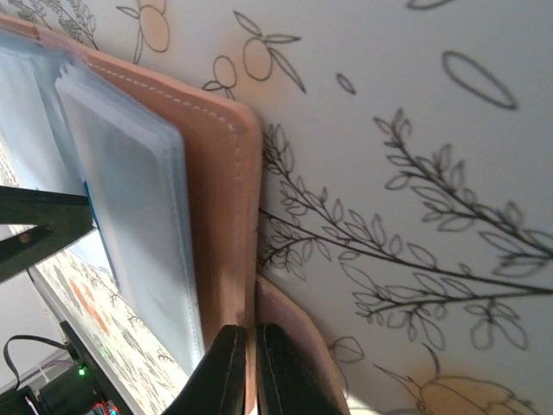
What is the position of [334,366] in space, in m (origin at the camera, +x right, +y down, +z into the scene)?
(0.013, 0.035, 0.082)

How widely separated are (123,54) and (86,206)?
0.210 ft

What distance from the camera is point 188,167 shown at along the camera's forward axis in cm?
7.9

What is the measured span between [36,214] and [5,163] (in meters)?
0.248

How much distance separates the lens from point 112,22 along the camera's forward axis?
0.282ft

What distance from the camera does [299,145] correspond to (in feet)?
0.203

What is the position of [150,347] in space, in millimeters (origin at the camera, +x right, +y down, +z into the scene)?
(-73, 81, 207)

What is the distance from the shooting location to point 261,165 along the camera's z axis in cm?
7.0

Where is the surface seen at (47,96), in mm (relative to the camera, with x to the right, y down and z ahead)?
(-70, -34, 108)

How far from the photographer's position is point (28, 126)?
127 mm

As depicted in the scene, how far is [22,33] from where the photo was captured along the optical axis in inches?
4.74

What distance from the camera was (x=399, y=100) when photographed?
0.047 meters

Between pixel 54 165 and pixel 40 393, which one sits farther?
pixel 40 393

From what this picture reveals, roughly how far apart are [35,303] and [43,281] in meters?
0.229

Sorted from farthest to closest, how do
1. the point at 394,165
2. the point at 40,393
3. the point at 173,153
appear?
the point at 40,393 > the point at 173,153 > the point at 394,165

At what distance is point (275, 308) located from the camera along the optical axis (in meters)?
0.085

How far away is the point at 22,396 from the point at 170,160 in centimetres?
50.3

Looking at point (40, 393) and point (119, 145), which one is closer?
point (119, 145)

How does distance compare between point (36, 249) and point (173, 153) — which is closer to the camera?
point (173, 153)

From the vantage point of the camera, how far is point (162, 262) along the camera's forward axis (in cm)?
10.0

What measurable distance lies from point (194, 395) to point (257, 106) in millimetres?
49

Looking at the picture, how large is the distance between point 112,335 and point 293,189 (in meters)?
0.276

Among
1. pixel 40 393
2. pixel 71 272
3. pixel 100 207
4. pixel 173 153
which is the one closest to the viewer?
pixel 173 153
